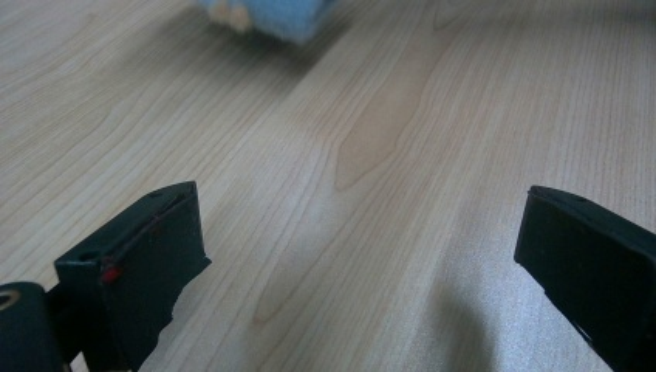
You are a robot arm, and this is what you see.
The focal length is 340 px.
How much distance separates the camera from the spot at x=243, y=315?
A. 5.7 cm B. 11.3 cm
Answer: B. 11.3 cm
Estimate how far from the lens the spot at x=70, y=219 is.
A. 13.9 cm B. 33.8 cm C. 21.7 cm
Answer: A. 13.9 cm
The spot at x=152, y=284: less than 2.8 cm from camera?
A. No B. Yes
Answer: A. No
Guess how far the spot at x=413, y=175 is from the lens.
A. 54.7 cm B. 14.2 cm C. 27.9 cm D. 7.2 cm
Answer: B. 14.2 cm
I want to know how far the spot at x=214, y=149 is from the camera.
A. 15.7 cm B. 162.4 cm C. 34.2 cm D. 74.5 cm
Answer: A. 15.7 cm
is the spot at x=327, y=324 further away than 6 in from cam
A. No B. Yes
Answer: A. No
